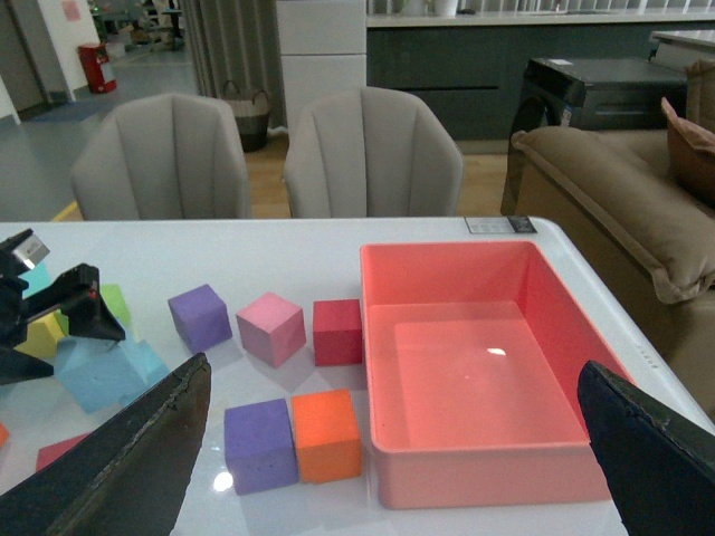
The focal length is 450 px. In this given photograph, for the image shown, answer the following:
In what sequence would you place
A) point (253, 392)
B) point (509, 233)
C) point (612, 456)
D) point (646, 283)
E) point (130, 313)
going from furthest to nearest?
1. point (646, 283)
2. point (509, 233)
3. point (130, 313)
4. point (253, 392)
5. point (612, 456)

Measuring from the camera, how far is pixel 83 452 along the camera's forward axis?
0.069m

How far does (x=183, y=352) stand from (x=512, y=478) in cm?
43.3

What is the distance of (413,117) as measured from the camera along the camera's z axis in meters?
1.115

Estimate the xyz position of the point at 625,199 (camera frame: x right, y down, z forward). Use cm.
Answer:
(68.6, -19.0, 113.4)

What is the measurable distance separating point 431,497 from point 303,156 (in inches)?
33.26

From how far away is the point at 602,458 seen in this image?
0.091 meters

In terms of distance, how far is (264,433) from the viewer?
1.356 ft

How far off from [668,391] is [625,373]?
0.185m

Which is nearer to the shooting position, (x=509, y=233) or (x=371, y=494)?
(x=371, y=494)

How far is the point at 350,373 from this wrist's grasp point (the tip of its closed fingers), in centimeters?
47.8

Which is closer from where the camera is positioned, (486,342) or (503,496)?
(503,496)

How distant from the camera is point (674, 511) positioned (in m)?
0.074

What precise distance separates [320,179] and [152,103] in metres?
0.476

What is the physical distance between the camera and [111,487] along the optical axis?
0.066m

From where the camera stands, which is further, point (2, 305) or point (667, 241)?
point (667, 241)

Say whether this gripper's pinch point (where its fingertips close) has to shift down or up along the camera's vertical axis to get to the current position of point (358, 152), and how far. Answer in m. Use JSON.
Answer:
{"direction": "up", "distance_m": 0.333}

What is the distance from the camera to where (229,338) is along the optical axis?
61.8 centimetres

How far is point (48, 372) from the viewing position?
449 mm

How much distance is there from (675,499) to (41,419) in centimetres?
61.1

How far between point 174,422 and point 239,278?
686mm

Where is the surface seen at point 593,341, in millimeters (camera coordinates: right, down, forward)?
(249, 72, 466)

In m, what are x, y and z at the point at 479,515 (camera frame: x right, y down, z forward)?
(0.113, 0.225, 0.410)

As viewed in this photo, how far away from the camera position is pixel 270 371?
1.870 ft

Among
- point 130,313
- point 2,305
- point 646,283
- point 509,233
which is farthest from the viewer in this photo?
point 646,283

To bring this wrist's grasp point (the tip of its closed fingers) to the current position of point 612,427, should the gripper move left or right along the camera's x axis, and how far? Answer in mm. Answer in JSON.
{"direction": "right", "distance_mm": 43}

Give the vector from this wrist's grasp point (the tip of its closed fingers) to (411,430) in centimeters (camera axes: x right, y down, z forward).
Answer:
(5.1, 14.9, 38.5)
